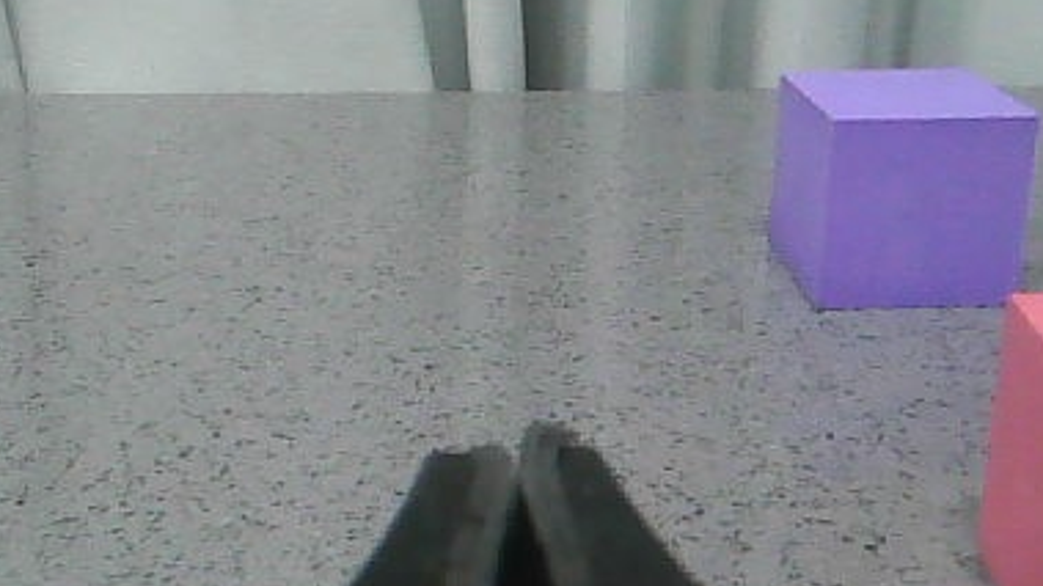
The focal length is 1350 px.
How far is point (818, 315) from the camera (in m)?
0.404
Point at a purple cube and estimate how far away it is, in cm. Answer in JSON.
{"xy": [901, 163], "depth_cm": 39.1}
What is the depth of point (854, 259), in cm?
40.1
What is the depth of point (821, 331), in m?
0.391
